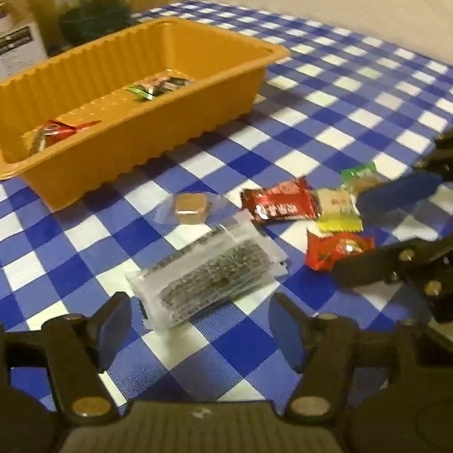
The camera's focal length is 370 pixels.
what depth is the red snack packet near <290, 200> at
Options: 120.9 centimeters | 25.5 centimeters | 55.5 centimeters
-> 25.5 centimeters
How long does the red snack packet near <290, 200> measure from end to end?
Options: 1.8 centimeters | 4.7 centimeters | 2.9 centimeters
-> 4.7 centimeters
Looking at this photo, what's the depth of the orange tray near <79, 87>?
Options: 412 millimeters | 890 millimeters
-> 412 millimeters
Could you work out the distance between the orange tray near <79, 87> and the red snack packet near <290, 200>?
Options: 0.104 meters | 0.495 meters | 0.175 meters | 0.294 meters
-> 0.294 meters
